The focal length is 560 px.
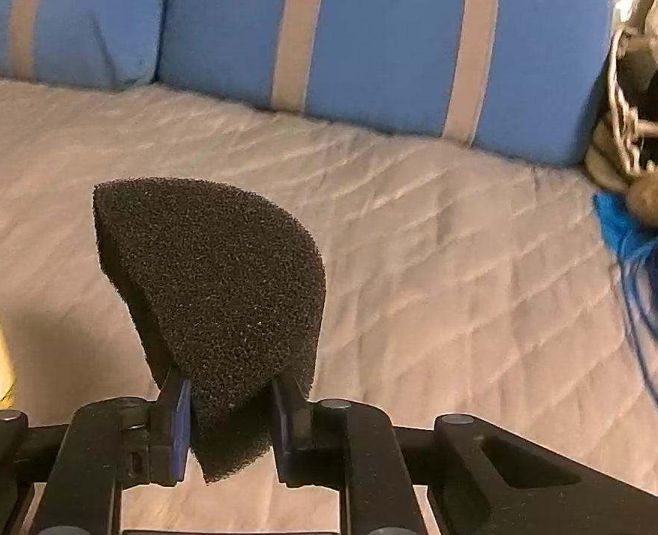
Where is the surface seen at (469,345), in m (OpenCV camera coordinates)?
(0.110, 0.060, 0.425)

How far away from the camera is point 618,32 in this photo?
636mm

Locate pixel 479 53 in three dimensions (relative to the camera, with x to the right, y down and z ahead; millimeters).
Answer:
(193, -258, 642)

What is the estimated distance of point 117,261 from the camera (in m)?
0.166

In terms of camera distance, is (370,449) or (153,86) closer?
(370,449)

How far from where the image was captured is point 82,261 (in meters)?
0.432

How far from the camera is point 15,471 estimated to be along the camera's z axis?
0.235 ft

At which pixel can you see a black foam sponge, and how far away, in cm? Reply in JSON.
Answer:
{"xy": [209, 296], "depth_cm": 15.4}

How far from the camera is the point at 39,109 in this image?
64.1 centimetres

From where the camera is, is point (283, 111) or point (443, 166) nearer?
point (443, 166)

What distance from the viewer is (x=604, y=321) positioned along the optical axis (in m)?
0.477

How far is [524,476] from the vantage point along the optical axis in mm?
80

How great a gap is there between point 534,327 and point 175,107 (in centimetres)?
50.5

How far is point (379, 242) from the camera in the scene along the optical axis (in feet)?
1.705

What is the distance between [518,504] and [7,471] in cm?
7.2

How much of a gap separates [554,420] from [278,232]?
0.299m

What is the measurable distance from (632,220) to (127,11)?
693 mm

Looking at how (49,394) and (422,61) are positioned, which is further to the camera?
(422,61)
